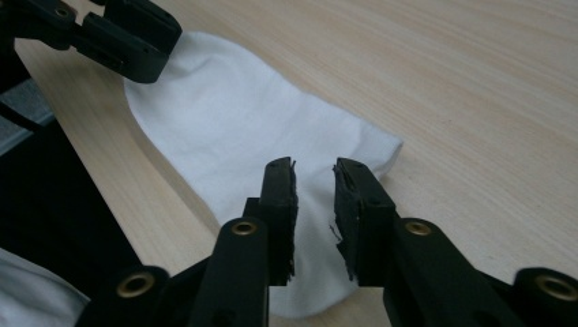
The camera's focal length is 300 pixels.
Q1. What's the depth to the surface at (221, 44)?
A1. 187 mm

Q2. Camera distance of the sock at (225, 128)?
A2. 173 mm

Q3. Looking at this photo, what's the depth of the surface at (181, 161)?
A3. 166 mm

